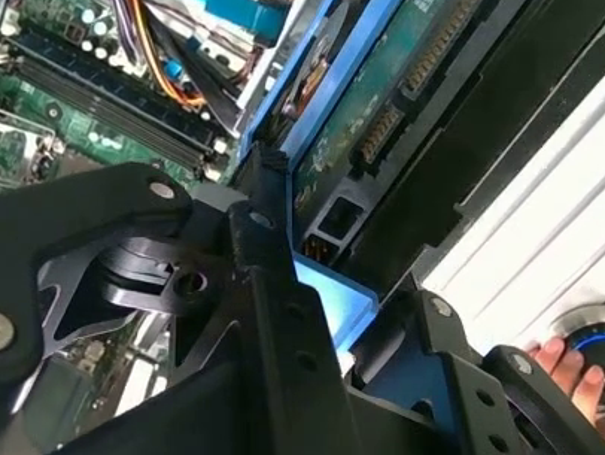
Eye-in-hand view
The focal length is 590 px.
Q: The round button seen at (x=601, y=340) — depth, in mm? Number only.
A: 450
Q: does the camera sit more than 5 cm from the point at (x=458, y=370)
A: yes
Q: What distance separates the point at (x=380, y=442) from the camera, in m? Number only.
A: 0.083
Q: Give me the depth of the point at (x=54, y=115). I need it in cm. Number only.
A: 38.4
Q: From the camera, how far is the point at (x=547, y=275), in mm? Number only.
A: 460
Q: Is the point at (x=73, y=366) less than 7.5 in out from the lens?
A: no
